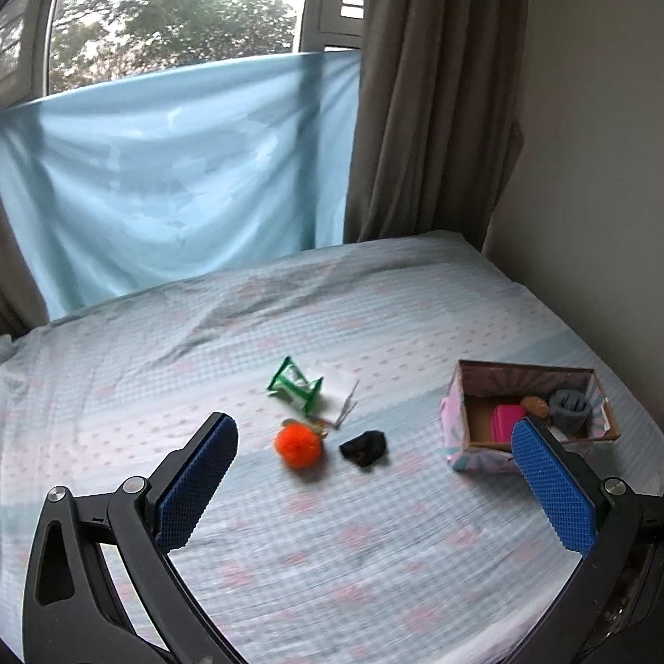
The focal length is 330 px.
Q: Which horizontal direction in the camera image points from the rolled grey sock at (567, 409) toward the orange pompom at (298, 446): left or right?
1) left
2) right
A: 1)
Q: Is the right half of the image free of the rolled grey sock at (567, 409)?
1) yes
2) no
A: 2)
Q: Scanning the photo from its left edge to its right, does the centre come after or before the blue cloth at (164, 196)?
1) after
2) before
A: 1)
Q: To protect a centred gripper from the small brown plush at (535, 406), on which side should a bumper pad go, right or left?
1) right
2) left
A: 1)
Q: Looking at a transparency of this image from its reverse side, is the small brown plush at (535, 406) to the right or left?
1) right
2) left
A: 2)
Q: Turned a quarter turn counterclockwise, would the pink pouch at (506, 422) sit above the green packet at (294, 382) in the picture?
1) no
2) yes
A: 2)
